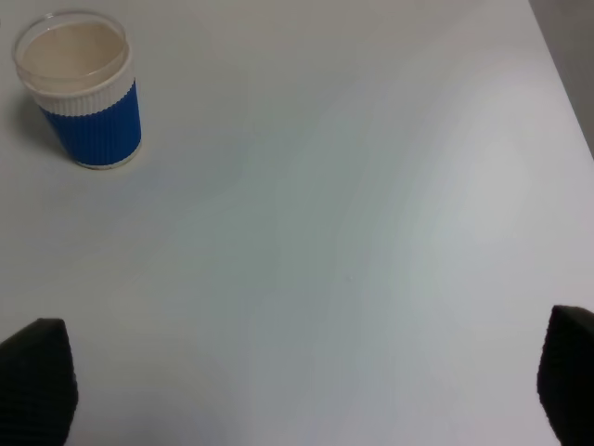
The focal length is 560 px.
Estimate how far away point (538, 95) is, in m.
0.51
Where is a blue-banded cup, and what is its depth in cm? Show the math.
Location: (86, 93)
Edge pixels: (36, 102), (134, 75)
Size in the image = √((134 - 36)² + (102 - 75)²) = 102 px
True size ≈ 6.6 cm
Depth = focal length · true size / size in the image = 560 · 6.6 / 102 = 36.2 cm
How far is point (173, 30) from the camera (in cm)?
53.9
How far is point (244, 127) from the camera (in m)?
0.47
